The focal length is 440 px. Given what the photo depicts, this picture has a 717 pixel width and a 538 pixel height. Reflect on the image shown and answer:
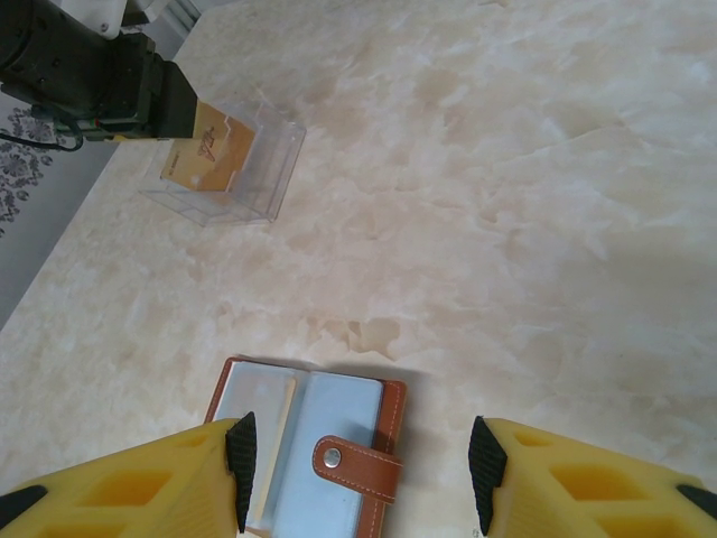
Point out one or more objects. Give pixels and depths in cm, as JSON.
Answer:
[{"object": "marbled table", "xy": [538, 224], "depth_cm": 27.2}, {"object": "card holder", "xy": [303, 437], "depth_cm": 26.6}]

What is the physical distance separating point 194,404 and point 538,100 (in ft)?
1.126

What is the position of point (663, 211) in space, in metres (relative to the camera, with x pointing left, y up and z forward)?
(-0.168, 0.034, 0.240)

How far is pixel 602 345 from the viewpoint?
8.91 inches

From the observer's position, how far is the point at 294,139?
432mm

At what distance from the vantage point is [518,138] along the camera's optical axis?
0.307m

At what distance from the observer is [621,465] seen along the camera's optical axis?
0.068 m

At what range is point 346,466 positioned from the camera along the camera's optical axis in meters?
0.223

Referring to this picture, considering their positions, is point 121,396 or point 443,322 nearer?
point 443,322

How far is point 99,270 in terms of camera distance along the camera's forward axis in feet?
1.646

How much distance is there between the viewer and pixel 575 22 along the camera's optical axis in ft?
1.076

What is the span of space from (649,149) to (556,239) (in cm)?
7.6

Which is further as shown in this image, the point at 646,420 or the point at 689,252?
the point at 689,252

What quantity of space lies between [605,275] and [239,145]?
0.301 m

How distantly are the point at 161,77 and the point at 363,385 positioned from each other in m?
0.256

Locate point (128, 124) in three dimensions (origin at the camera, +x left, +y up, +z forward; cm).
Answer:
(15.8, 10.2, 30.0)

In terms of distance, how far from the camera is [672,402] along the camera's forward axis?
20.2 centimetres

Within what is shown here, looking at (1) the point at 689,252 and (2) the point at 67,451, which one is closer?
(1) the point at 689,252
